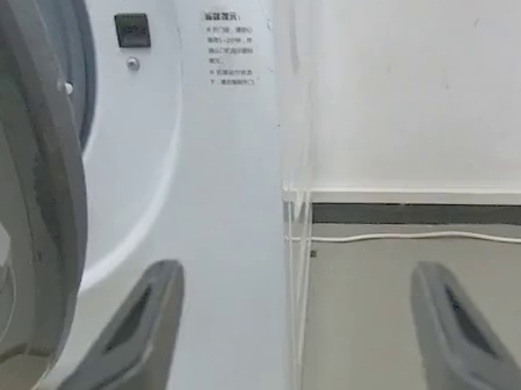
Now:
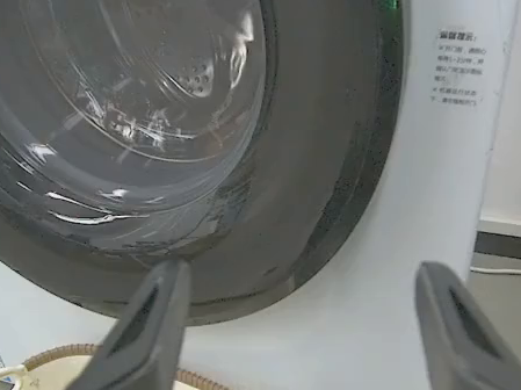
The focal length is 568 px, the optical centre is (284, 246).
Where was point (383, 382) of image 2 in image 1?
[229, 368]
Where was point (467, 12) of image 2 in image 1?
out of view
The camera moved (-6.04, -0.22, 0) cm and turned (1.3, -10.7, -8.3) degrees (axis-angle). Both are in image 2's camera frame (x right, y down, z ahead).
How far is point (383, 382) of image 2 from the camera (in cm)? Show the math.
Same point in image 1: (229, 368)
Lens distortion: small
Without the rotation = (229, 368) rotated by (-1.3, 10.7, 8.3) degrees = (317, 380)
Shift in x = 317 - 383 = -66 px
Pixels from centre = 317 - 284 = 33 px
Depth = (focal length * move right - pixels from centre * move ahead) / shift = (568 * (-6.04) - 33 * 0) / (-66) = (-3430.72 - 0) / (-66) = -3430.72 / (-66) = 52.0 cm
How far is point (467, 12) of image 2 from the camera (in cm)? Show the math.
Same point in image 1: out of view, so can't triangulate
Estimated depth ≈ 33.9 cm
